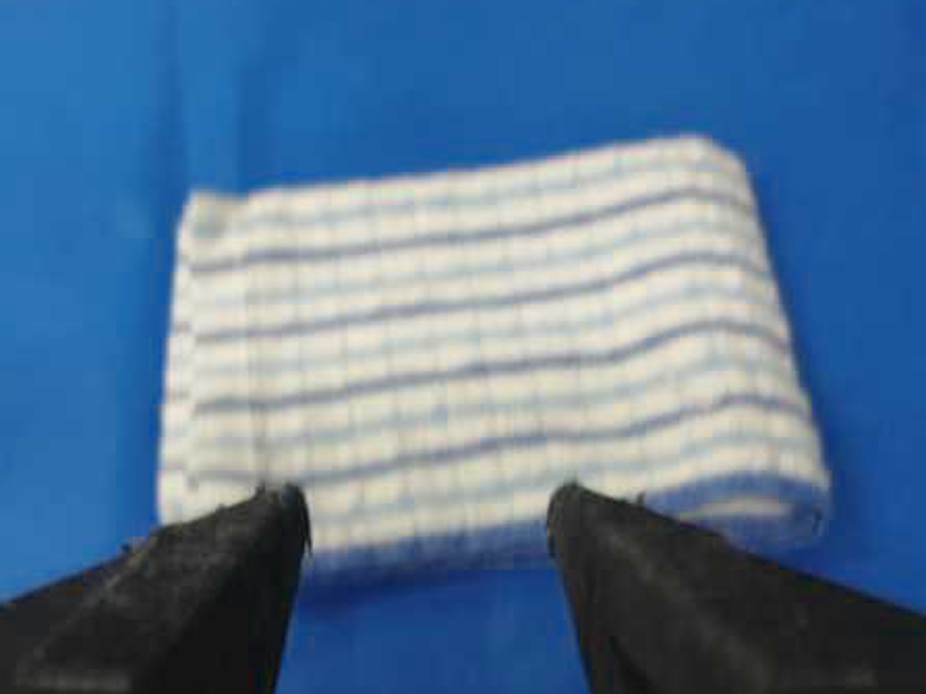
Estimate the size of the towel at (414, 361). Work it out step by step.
True size: about 18.7 cm
Endpoints: (166, 377), (791, 337)
Size in the image = sqrt((791 - 166)^2 + (377 - 337)^2) = 626 px
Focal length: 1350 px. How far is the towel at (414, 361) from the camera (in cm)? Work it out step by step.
Distance = focal length * true size / size in the image = 1350 * 18.7 / 626 = 40.3 cm
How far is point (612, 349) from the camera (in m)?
0.40
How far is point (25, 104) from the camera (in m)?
0.50
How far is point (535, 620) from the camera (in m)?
0.36
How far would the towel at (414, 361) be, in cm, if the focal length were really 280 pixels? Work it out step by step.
Distance = focal length * true size / size in the image = 280 * 18.7 / 626 = 8.4 cm
